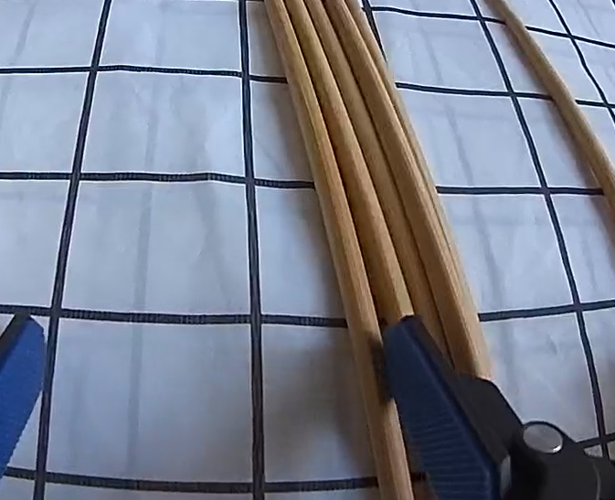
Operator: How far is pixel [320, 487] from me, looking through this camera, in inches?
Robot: 4.5 in
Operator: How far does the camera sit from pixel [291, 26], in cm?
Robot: 17.1 cm
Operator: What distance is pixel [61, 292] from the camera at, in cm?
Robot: 12.3 cm
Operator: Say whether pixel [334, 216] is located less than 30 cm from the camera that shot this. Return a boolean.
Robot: True
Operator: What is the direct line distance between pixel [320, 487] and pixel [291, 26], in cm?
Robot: 13.6 cm
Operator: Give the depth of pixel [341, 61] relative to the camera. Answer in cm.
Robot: 16.7 cm
